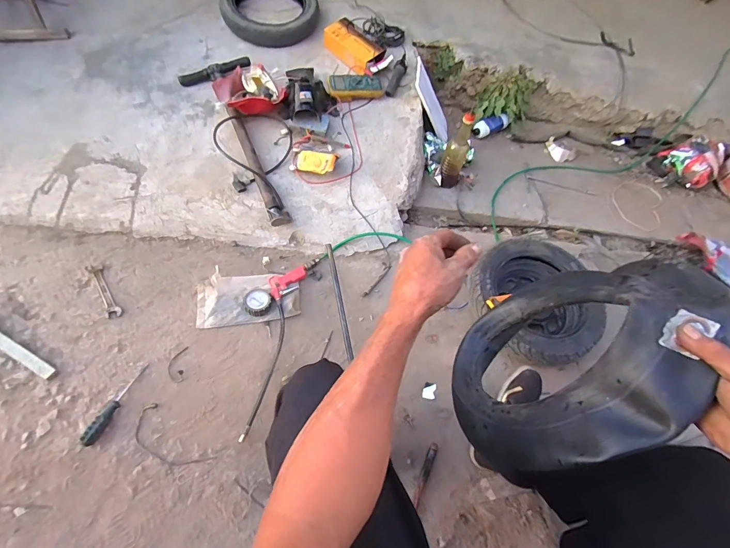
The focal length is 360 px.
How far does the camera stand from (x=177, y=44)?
1.336 metres

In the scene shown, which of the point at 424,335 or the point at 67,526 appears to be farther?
the point at 424,335

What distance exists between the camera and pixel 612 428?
14.77 inches

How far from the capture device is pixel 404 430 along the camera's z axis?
87.0cm

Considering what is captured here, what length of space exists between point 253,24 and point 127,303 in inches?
42.86

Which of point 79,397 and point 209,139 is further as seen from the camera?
point 209,139

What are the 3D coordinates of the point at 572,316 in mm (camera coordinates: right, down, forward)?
(588, 121, 1028)

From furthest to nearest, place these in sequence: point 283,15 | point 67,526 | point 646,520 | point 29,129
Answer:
point 283,15 > point 29,129 > point 67,526 > point 646,520

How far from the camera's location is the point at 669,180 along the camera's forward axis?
1.524 m

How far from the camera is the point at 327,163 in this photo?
1.116 meters

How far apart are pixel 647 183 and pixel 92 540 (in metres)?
2.114

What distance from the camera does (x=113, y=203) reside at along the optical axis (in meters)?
1.075

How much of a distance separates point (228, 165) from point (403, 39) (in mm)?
846

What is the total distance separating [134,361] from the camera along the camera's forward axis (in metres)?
0.874

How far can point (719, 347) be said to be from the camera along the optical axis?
1.116ft

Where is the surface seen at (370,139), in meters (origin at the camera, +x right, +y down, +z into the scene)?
(0.017, -0.462, 1.245)

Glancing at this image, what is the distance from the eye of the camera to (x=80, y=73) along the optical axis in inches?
48.89

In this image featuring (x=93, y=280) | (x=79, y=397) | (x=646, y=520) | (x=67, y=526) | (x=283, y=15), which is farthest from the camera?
(x=283, y=15)

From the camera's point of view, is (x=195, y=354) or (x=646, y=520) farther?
(x=195, y=354)

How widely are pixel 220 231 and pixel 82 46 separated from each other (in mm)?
933

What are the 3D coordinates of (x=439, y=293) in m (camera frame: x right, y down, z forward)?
(0.080, 0.021, 0.389)

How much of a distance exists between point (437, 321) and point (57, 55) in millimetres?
1586

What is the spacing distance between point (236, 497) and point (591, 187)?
1.569 metres
